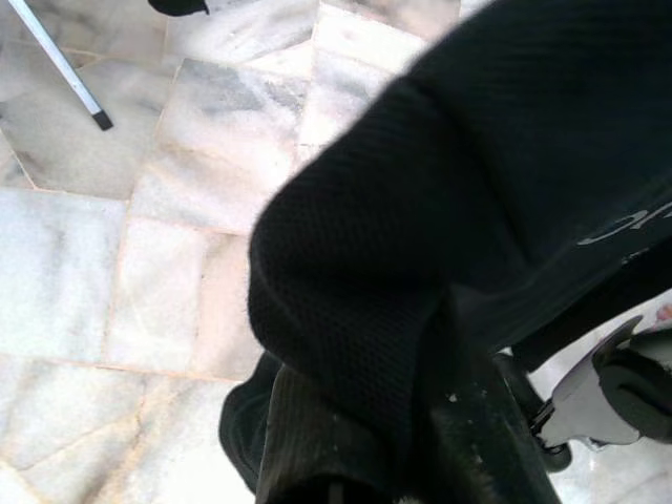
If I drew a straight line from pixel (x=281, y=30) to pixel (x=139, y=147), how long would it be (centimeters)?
39.6
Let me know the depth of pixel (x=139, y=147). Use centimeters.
80.8
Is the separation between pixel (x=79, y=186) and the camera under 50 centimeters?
nope
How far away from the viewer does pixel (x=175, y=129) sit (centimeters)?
82.6
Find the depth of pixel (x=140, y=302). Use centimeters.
71.4
